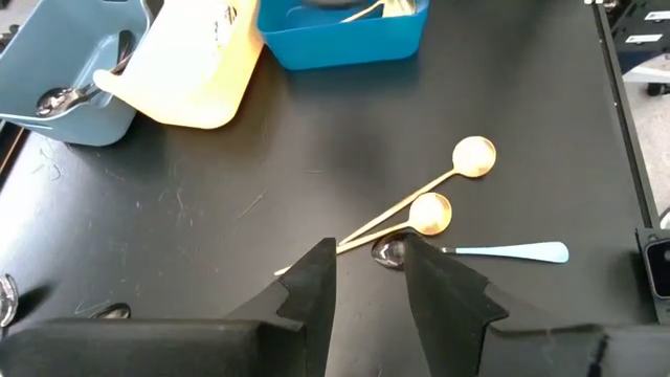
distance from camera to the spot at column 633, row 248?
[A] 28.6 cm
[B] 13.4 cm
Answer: A
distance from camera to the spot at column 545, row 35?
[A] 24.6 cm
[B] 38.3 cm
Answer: B
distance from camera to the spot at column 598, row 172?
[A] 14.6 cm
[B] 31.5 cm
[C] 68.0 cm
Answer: B
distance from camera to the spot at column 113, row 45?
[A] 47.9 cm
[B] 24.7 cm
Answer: A
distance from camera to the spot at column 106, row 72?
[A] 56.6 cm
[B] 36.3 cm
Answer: B
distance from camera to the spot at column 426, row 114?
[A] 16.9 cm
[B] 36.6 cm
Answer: B
